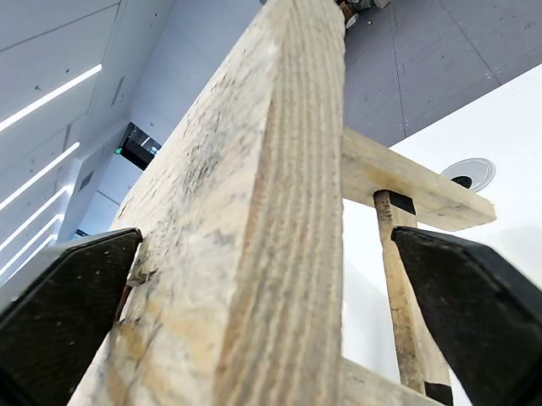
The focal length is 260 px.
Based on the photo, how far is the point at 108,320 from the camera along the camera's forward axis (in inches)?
3.05

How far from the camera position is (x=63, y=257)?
0.07 m

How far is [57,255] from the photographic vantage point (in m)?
0.07
